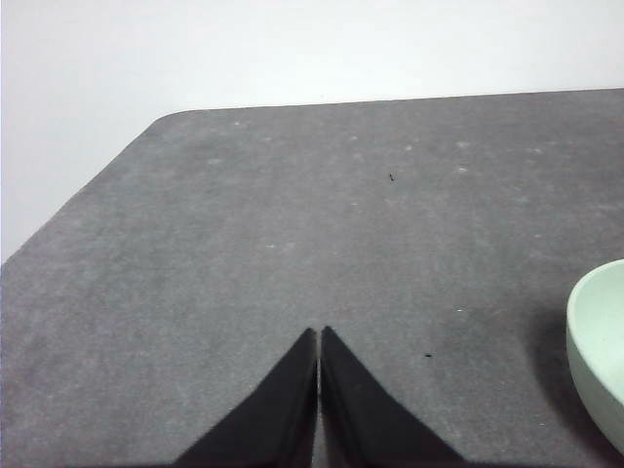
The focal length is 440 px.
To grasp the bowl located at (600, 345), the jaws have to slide right.
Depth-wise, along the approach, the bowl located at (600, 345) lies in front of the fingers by 10.3cm.
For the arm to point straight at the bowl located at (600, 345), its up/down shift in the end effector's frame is 7.2cm down.
